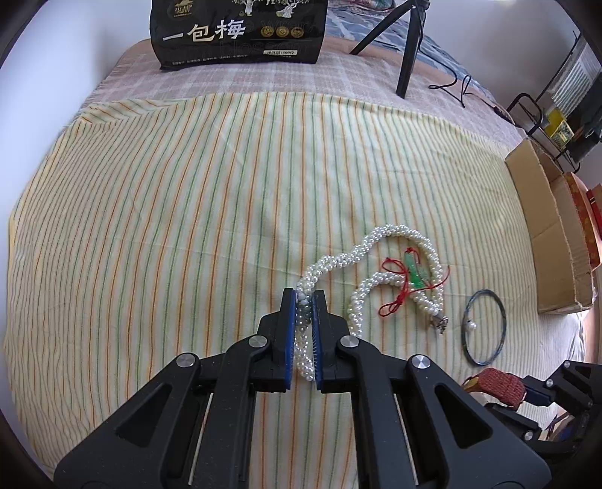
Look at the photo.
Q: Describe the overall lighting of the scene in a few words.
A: Bright, fairly even indoor lighting
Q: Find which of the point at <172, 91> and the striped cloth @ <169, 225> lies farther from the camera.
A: The point at <172, 91>
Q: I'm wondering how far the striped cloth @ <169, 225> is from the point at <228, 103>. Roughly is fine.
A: 14 cm
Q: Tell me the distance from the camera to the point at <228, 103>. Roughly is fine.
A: 19 cm
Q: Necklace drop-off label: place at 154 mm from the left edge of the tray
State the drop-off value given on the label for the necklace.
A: 154 mm
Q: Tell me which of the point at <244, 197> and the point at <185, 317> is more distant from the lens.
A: The point at <244, 197>
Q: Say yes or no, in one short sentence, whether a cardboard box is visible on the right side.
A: Yes, an open cardboard box is on the right.
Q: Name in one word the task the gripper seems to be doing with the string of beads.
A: Grasping
